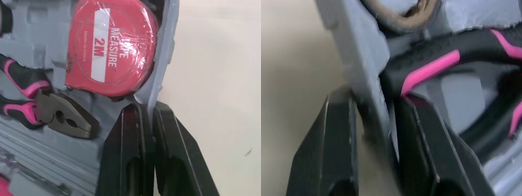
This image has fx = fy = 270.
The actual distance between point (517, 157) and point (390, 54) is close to 3.3 inches.
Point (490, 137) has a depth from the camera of 4.5 inches.
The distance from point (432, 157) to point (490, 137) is 2.4 inches.
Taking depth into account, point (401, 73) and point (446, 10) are 1.6 inches apart.
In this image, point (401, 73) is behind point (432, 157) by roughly 0.9 inches.
